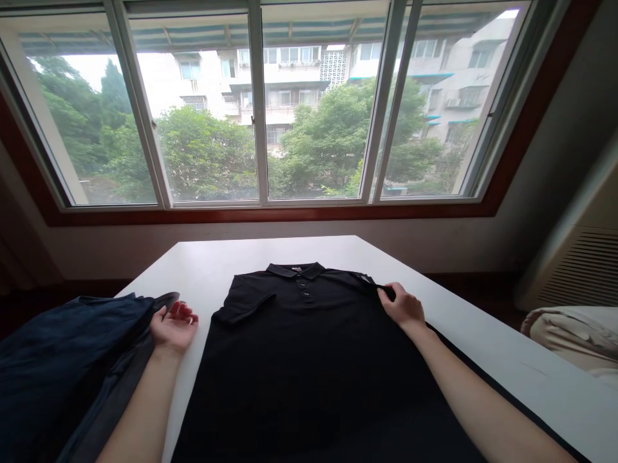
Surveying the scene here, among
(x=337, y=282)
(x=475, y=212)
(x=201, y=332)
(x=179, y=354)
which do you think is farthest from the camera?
(x=475, y=212)

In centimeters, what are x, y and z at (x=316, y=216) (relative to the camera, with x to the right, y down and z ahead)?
(4.7, -15.3, 159.0)

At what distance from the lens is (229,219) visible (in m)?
1.44

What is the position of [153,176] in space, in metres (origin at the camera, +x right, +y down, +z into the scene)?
(-1.041, -0.501, 1.159)

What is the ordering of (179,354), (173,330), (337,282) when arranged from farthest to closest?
(337,282) > (173,330) > (179,354)

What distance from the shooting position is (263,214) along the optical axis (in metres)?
1.45

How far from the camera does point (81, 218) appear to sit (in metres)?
1.23

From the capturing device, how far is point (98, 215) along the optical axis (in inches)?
48.47

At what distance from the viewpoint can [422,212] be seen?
1.81 meters

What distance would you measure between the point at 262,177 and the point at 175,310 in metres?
1.13

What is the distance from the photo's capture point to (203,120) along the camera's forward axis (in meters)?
5.63

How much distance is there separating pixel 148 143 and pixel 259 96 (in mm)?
764

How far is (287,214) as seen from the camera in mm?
1491

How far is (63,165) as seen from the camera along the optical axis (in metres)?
1.11

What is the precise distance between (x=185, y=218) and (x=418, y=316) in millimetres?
1462

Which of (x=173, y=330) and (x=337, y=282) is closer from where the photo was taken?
(x=173, y=330)

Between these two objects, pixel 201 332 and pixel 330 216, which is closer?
pixel 201 332

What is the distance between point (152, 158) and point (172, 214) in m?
0.49

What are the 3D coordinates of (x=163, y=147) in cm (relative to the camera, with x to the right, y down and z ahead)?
(-448.6, -348.8, 536.5)

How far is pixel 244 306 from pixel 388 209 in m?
1.49

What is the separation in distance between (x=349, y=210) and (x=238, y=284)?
1.21m

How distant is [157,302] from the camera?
421mm

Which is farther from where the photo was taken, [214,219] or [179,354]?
[214,219]
